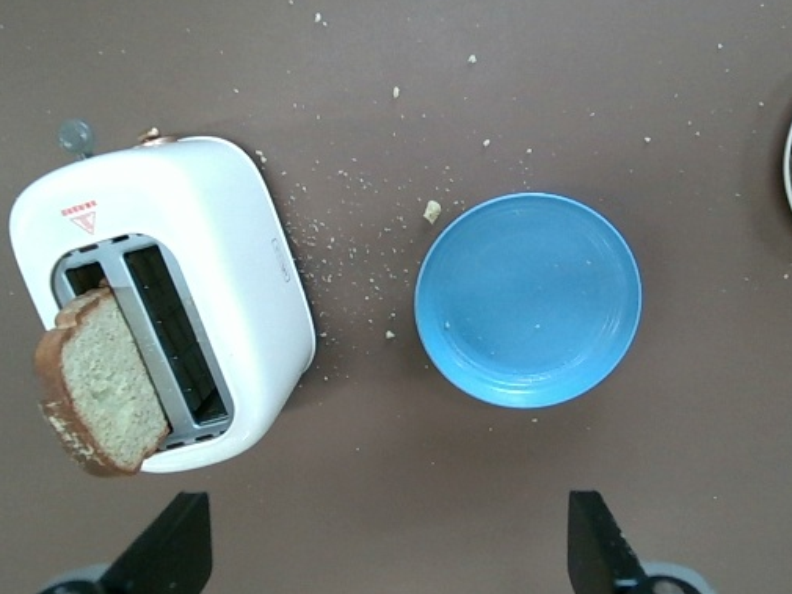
- left or right from the jaws to the bread slice seen at (102, 408): left
- the blue plate seen at (527, 292) alignment move from the tool axis (centimeters; positive means right and up): (+9.7, +1.3)
- approach-axis distance from the jaw tips to the toaster seen at (168, 220) (centimeters): 22.1
- the bread slice seen at (102, 408) approach depth from the jaw tips (centimeters): 19.2
- the blue plate seen at (527, 292) depth (from camera) (centimeters): 54.6
- the toaster seen at (168, 220) lateral position vs fingertips (centimeters; positive means right): -15.3
